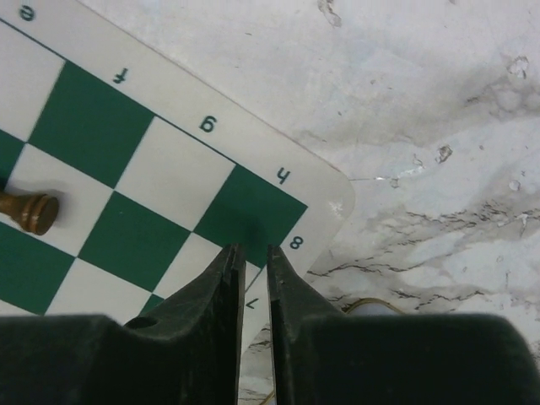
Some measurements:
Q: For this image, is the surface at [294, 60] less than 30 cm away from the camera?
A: yep
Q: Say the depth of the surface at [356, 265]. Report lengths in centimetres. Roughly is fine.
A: ~18 cm
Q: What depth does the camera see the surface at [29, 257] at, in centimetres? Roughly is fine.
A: ~16 cm
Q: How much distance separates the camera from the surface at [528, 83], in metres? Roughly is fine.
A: ~0.16 m
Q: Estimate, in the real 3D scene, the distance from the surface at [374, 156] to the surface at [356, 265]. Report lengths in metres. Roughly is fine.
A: ~0.05 m
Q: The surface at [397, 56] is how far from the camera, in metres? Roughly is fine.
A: ~0.15 m
